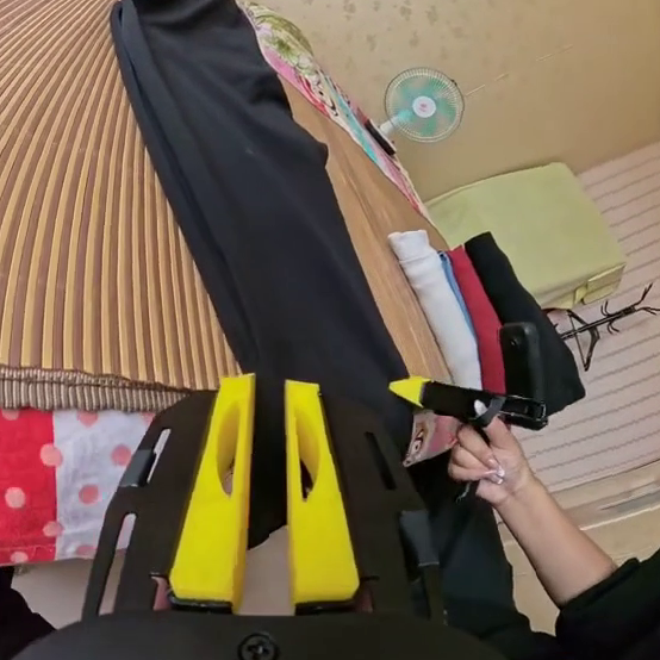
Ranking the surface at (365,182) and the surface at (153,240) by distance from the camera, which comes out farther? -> The surface at (365,182)
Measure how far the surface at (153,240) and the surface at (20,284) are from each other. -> 9.5 cm
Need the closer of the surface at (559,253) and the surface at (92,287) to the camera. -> The surface at (92,287)
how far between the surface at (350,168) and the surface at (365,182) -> 6.8 cm
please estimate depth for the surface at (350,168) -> 82.4 cm
